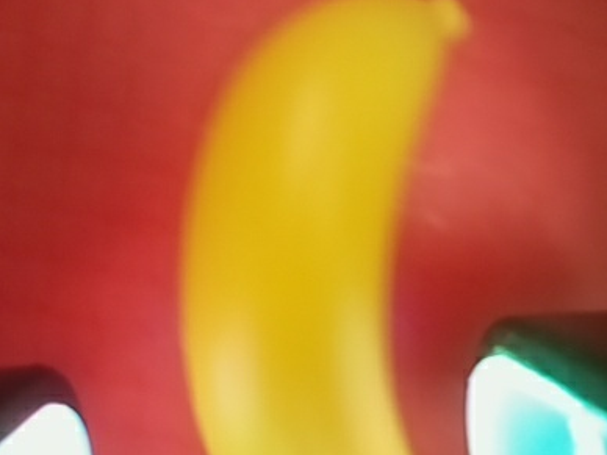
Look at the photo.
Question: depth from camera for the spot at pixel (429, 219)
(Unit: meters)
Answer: That's 0.088 meters.

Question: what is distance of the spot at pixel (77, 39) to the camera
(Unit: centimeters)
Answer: Close to 8.4 centimeters.

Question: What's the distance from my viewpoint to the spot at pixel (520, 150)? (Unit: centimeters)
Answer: I'd estimate 8.8 centimeters.

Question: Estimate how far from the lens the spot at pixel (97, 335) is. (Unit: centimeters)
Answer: 8.5 centimeters or so.

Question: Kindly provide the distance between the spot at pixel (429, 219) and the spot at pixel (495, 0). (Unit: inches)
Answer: Approximately 1.5 inches.

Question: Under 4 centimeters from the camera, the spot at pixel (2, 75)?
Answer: no

